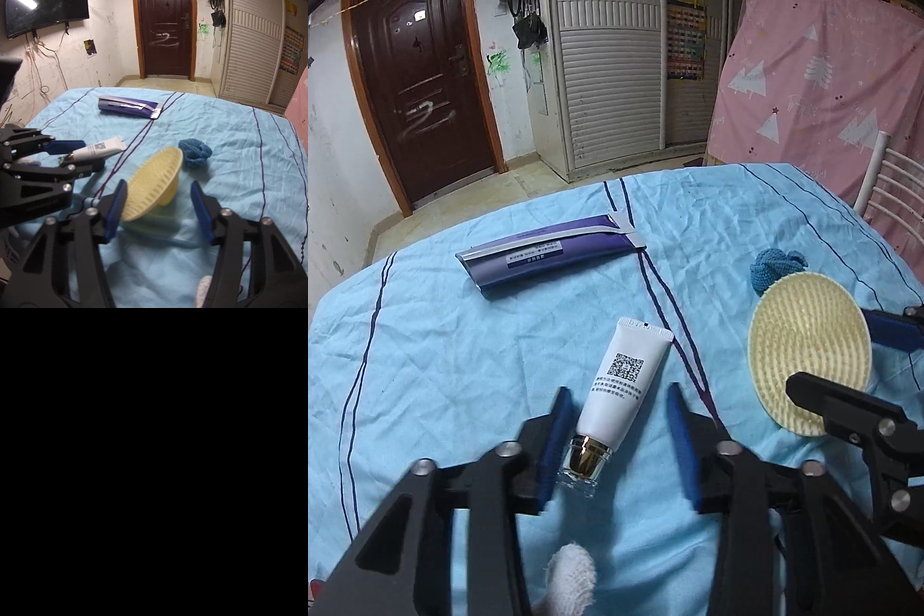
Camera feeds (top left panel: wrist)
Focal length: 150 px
Estimate the distance between the camera and the crumpled blue cloth at 195,153. Roughly is fine. 5 inches.
does point 116,148 sit closer to the lens than point 168,46 does
Return a boolean. True
Is point 166,243 more remote from the camera than point 43,111? Return a boolean. False
